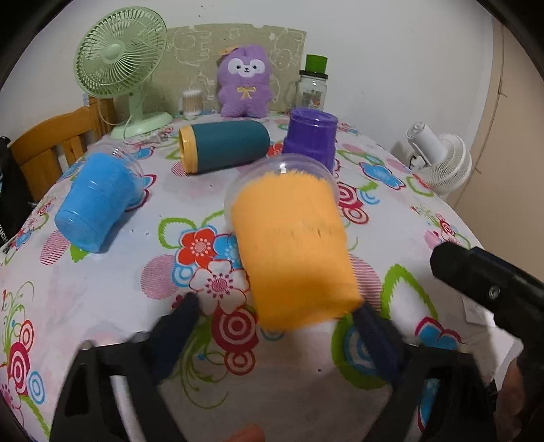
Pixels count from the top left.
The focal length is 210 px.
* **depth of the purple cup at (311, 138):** 195 millimetres.
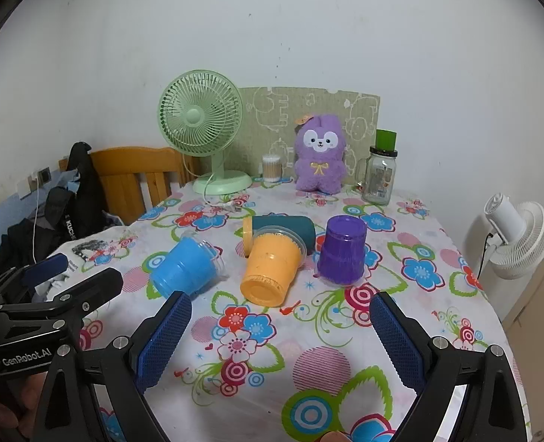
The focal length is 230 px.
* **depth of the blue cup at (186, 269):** 256 millimetres.
